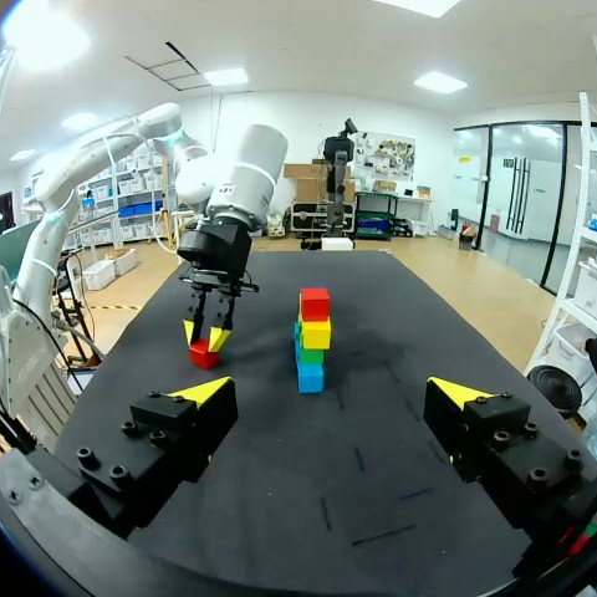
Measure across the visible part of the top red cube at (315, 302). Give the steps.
True span ≈ 3.6 cm
Opposite edges: (315, 289), (315, 320)
Apparent span = 320 - 289 = 31 px
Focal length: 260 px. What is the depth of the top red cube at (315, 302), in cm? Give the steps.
Depth = focal length × true span / apparent span = 260 × 3.6 / 31 = 30.2 cm
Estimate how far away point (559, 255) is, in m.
2.54
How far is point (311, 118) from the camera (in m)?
3.78
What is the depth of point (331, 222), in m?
2.75
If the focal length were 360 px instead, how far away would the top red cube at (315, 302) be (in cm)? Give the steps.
Depth = focal length × true span / apparent span = 360 × 3.6 / 31 = 41.8 cm
